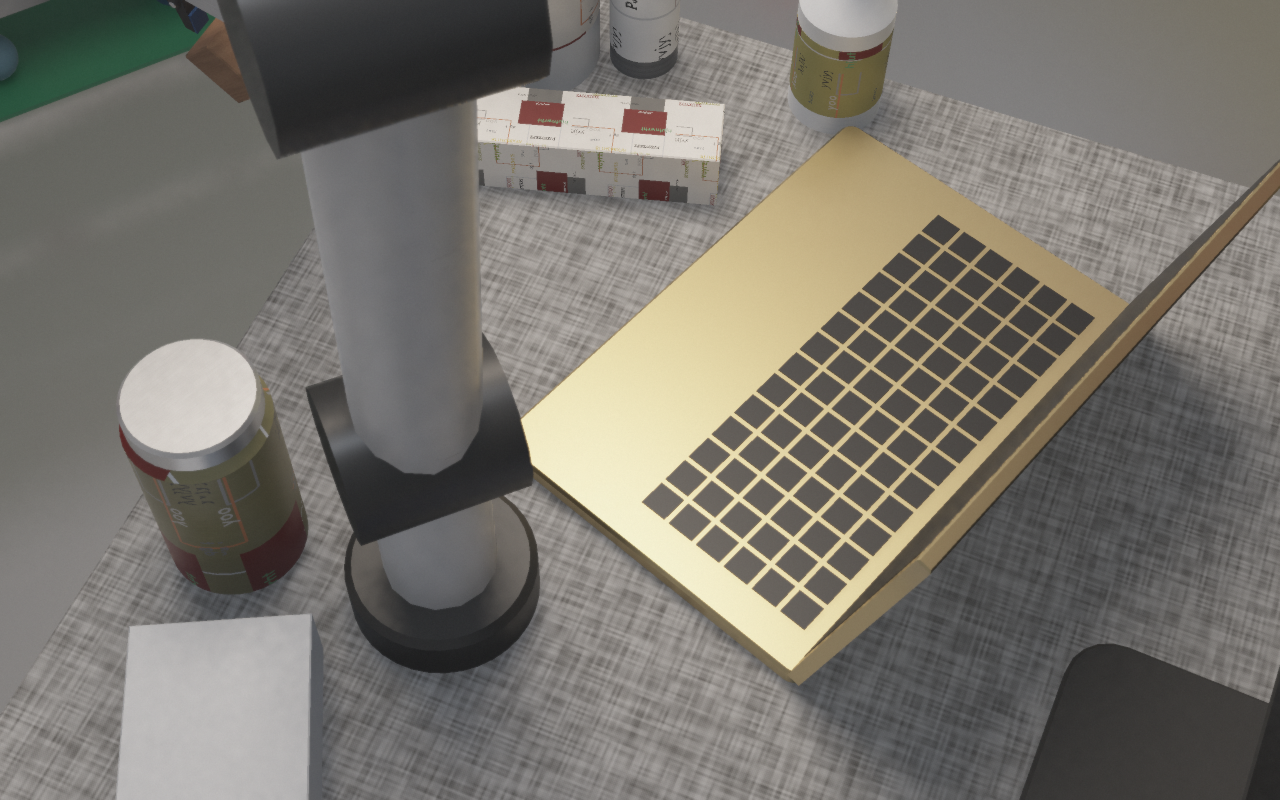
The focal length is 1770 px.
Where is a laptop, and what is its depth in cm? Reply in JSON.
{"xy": [838, 396], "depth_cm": 97.8}
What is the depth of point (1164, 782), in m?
0.861
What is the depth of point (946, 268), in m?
1.025
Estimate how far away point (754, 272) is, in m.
1.023
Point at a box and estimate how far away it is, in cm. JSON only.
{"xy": [600, 145], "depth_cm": 103.5}
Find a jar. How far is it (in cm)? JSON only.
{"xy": [213, 465], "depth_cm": 81.5}
